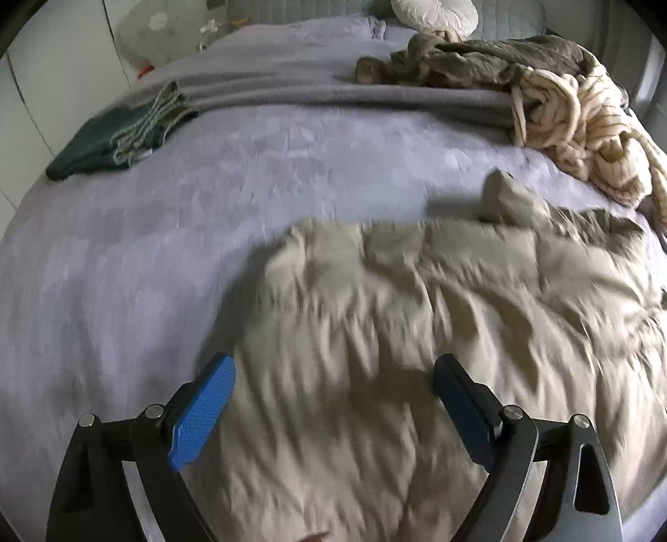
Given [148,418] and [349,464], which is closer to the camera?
[148,418]

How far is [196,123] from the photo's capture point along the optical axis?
364mm

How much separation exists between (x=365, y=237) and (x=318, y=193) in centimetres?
9.1

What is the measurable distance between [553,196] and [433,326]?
315 millimetres

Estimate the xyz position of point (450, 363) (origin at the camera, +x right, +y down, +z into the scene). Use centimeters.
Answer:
(5.0, 3.9, 10.2)

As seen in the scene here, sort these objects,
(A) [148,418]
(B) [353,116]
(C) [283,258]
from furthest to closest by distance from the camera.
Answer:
1. (B) [353,116]
2. (C) [283,258]
3. (A) [148,418]

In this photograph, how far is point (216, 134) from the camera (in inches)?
12.95

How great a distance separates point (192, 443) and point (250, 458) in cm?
5.9

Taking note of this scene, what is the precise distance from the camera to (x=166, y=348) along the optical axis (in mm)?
169

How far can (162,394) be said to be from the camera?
150 millimetres

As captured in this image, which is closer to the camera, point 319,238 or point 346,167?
point 319,238

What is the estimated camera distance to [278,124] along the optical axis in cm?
33.1

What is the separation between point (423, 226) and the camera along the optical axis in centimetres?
18.1

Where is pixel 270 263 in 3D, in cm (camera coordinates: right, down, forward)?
(-4.0, -0.5, 17.0)

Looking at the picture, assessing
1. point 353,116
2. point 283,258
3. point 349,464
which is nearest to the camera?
point 349,464

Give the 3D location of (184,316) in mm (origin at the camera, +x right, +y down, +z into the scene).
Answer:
(-116, 34, 183)

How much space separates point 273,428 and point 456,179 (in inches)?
11.43

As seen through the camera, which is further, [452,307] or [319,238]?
[319,238]

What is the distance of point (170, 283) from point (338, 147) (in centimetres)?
23.3

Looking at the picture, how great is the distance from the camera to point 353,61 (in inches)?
17.91

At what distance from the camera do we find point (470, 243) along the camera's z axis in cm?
16.3

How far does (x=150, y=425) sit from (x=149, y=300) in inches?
6.46

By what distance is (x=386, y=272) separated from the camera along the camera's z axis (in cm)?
15.9
